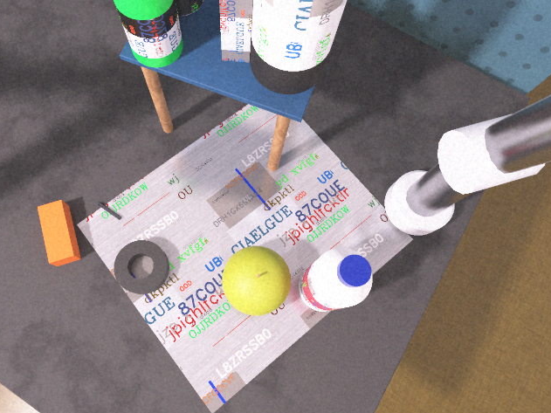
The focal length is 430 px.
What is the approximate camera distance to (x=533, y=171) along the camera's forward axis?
1.359 ft

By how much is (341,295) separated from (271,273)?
8.8cm

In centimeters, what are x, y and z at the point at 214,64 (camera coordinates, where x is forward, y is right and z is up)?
(43.2, -6.3, 14.5)

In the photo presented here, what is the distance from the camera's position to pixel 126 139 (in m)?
0.587

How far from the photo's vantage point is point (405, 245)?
1.904 feet

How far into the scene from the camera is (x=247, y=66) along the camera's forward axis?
17.09 inches

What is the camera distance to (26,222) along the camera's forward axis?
21.30 inches

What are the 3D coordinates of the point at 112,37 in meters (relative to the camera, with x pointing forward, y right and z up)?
(0.630, -0.248, 0.256)

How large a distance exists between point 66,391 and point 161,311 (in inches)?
5.56

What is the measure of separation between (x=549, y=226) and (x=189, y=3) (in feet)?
4.229

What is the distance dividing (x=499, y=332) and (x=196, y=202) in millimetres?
1025

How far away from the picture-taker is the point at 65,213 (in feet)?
1.737

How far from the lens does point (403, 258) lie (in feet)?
1.889

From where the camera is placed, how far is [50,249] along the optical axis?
50.9 cm

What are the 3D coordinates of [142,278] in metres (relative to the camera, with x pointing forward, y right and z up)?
(0.516, -0.164, -0.090)

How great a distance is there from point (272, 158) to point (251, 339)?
23.0cm

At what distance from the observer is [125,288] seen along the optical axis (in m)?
0.511
